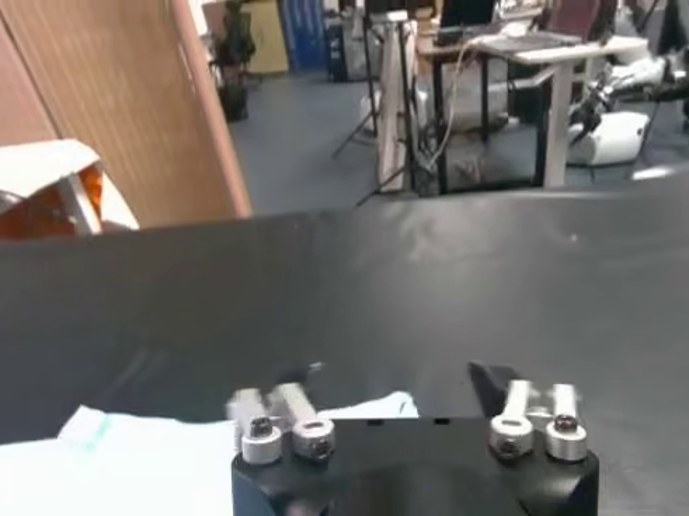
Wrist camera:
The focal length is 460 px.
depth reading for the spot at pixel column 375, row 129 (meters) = 3.39
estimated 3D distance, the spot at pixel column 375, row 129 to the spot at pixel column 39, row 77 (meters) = 2.20
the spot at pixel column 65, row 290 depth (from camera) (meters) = 0.48
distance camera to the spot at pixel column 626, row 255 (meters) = 0.37
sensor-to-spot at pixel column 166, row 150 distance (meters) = 1.86
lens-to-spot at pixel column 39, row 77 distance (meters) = 1.61
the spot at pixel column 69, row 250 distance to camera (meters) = 0.56
